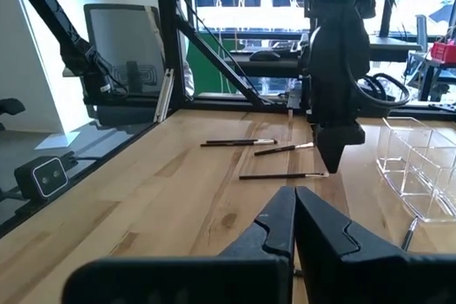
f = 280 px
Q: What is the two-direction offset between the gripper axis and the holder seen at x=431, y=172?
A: right 25.2 centimeters, down 14.5 centimeters
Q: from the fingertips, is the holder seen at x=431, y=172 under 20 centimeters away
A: no
